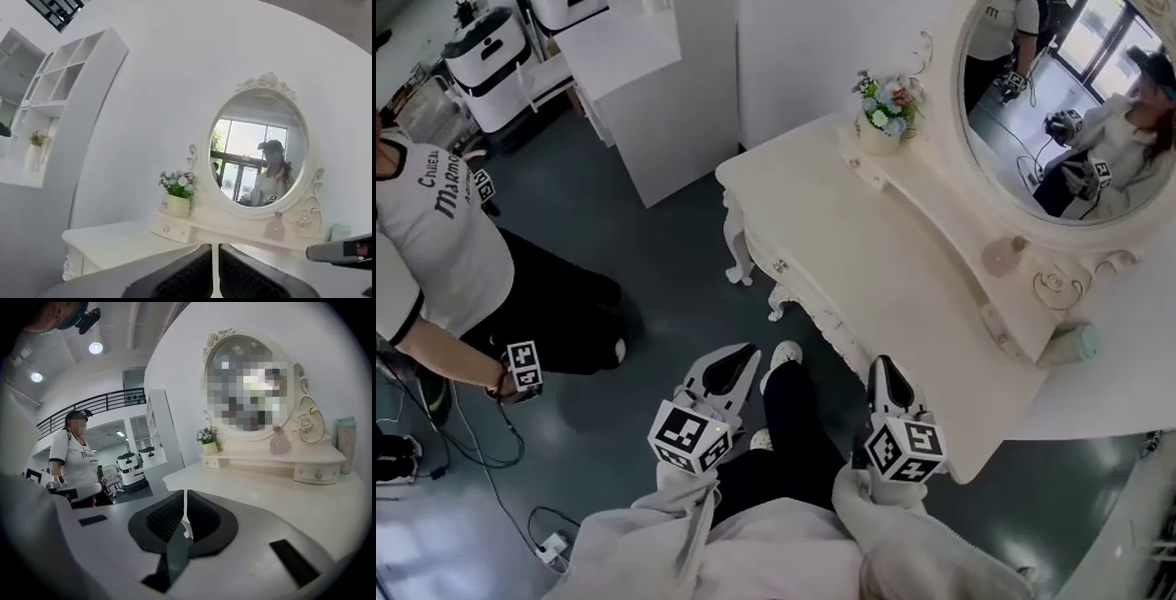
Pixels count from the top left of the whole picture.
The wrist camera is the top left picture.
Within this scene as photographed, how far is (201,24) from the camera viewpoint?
1072 mm

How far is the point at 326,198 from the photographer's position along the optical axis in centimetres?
51.2

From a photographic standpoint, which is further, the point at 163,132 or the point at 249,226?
the point at 163,132

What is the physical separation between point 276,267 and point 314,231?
68.8 cm

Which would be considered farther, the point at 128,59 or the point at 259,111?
the point at 128,59

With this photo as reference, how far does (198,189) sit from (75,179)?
87.0 cm

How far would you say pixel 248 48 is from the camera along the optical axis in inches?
34.18

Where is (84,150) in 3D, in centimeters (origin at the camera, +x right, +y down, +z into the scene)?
(-70.0, 0.1, 107.7)

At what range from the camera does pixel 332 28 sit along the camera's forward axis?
2.520 ft

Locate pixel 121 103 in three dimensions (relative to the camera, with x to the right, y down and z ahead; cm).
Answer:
(-43.0, -30.0, 107.4)

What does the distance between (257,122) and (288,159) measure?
231 millimetres

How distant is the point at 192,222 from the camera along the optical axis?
57.7cm

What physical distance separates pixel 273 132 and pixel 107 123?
1004 mm

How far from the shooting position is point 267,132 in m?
0.71

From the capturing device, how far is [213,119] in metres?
0.77

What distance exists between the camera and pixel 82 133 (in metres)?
1.05

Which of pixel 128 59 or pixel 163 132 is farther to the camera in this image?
pixel 128 59

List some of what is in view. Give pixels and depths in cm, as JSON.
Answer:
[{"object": "table", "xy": [116, 239], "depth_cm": 47.6}]
